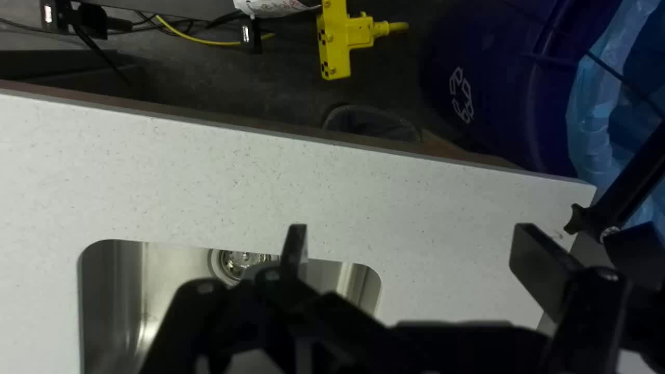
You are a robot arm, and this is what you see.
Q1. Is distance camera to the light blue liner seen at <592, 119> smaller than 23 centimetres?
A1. no

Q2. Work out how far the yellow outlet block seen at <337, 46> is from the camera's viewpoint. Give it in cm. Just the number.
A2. 49.5

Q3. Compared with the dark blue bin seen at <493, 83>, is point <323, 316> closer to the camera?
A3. yes

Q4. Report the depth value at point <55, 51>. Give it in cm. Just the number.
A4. 78.0

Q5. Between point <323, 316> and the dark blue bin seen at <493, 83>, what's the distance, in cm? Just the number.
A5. 81.5

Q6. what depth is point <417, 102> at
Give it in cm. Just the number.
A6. 130.0

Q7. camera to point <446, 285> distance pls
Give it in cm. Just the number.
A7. 52.7

